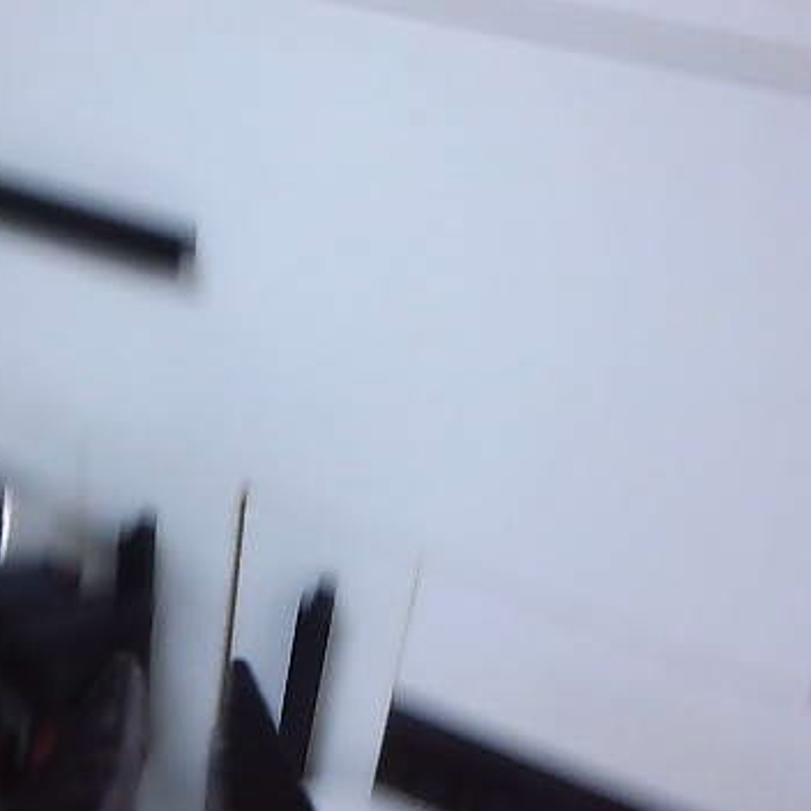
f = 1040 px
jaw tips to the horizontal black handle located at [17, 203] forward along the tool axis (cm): 26
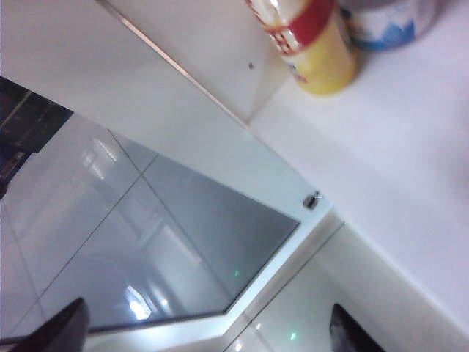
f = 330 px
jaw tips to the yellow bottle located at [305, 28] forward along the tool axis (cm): 22
